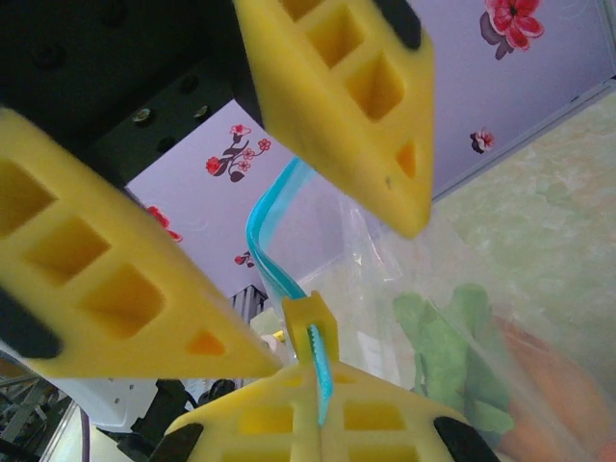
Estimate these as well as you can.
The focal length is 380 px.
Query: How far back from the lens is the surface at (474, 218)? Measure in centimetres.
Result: The depth is 49.2 cm.
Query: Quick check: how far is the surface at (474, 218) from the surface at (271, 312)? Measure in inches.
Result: Somewhere around 14.0 in.
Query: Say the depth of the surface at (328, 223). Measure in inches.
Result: Maybe 27.1 in.
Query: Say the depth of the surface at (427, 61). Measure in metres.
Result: 0.075 m.
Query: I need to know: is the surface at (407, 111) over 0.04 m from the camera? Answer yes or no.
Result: yes
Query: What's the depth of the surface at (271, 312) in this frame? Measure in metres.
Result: 0.642 m from the camera.
